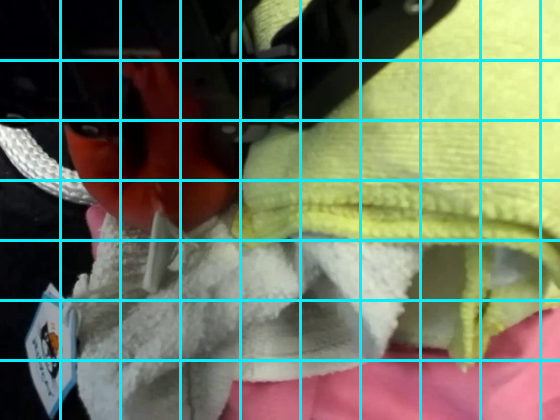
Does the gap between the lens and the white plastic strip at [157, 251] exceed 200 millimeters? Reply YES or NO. NO
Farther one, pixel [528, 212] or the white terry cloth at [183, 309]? The white terry cloth at [183, 309]
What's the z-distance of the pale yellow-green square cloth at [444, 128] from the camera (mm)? Approximately 114 millimeters
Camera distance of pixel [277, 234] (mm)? Approximately 127 millimeters
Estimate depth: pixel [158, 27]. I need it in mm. Approximately 77 millimeters
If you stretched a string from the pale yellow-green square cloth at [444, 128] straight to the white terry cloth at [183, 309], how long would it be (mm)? Approximately 92 millimeters
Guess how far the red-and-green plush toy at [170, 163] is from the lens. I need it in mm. Approximately 136 millimeters
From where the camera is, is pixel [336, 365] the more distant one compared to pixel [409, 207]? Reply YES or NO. YES
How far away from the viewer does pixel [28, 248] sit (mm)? Approximately 180 millimeters
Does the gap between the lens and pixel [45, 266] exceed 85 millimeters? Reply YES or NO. YES
